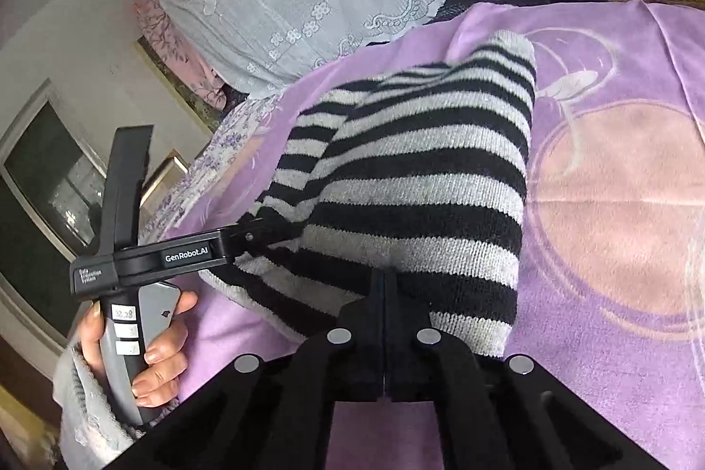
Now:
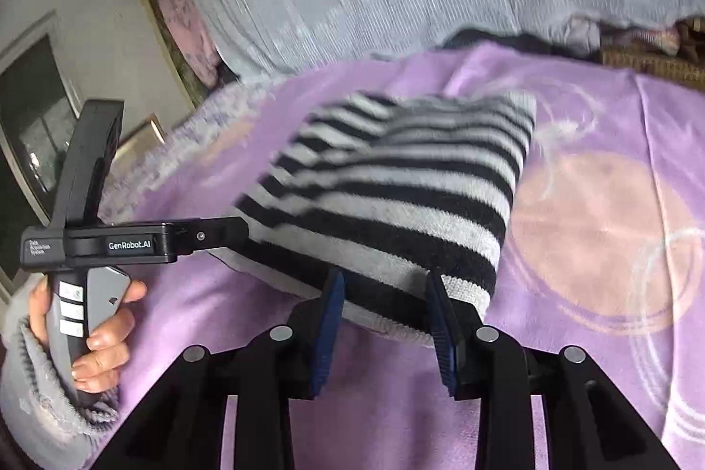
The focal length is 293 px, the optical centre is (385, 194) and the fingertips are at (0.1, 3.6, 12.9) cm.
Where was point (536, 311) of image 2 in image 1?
[575, 322]
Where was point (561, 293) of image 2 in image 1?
[605, 293]
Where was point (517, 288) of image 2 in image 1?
[551, 295]
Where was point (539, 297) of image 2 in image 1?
[578, 301]
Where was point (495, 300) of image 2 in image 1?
[523, 315]
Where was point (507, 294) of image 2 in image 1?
[538, 306]
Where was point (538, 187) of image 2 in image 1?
[563, 157]
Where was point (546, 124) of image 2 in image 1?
[561, 79]
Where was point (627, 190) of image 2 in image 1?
[667, 143]
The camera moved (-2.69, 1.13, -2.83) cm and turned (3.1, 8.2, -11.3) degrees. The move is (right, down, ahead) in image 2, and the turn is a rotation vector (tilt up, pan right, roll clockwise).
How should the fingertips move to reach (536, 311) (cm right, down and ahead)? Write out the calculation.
Same point in image 1: (575, 322)
Lens distortion: too large to triangulate
Depth: about 13.5 cm
Right of the camera: about 8.3 cm
Down from the camera: about 6.4 cm
Offset = (right, down, depth) - fingertips = (8.3, 6.4, 13.5) - (0.1, 3.6, 12.9) = (8.2, 2.8, 0.6) cm
Would the fingertips close on that exact spot? no
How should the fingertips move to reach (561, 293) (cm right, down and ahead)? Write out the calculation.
Same point in image 1: (605, 293)
Lens distortion: too large to triangulate
Depth: about 13.6 cm
Right of the camera: about 10.0 cm
Down from the camera: about 5.6 cm
Offset = (right, down, depth) - fingertips = (10.0, 5.6, 13.6) - (0.1, 3.6, 12.9) = (9.9, 2.0, 0.7) cm
Would the fingertips close on that exact spot? no
